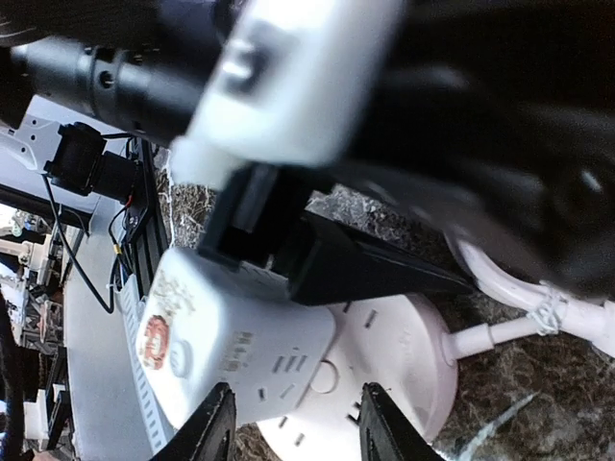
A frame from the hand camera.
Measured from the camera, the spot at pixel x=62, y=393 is 50.1 cm away.
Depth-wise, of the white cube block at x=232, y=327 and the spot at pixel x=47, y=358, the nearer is the white cube block at x=232, y=327.
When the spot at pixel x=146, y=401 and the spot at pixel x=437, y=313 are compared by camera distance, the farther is the spot at pixel x=146, y=401.
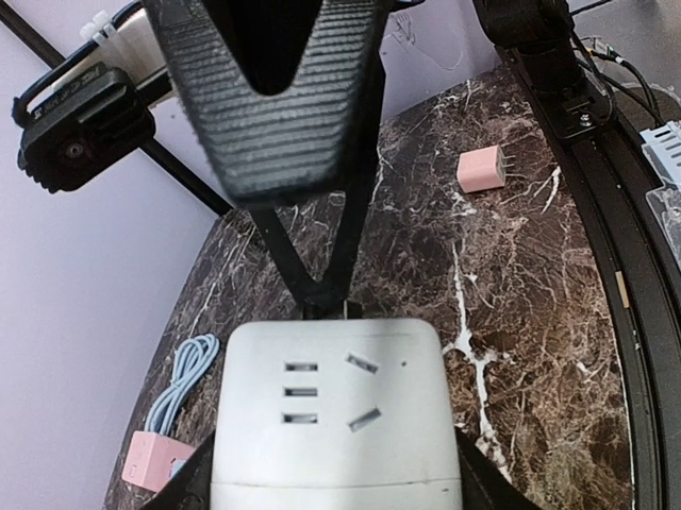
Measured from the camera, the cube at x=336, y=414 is 7.5 cm away.
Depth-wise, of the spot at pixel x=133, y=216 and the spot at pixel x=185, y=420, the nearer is the spot at pixel x=185, y=420.
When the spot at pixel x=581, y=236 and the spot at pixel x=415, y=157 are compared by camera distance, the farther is the spot at pixel x=415, y=157.
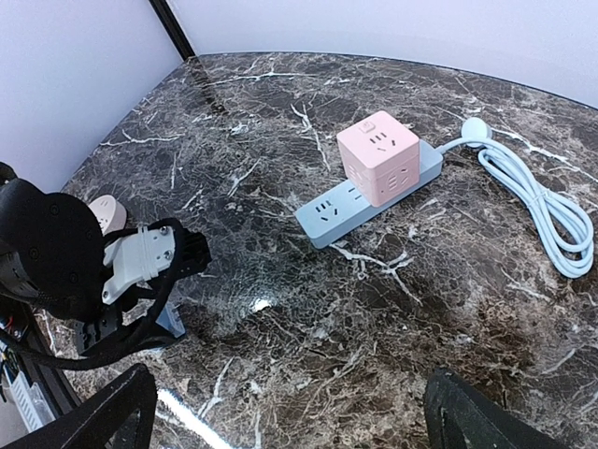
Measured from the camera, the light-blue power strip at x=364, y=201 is 31.9 cm away.
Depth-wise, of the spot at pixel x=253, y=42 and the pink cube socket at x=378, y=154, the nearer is the pink cube socket at x=378, y=154.
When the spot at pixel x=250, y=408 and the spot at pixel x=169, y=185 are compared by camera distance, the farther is the spot at pixel x=169, y=185.
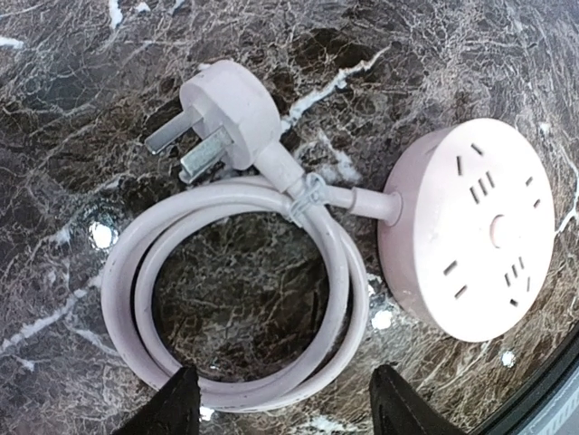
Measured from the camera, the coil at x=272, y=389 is 11.4 cm away.
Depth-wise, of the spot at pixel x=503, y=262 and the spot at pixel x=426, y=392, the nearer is the spot at pixel x=503, y=262.
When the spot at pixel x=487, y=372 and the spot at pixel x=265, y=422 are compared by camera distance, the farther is the spot at pixel x=487, y=372.
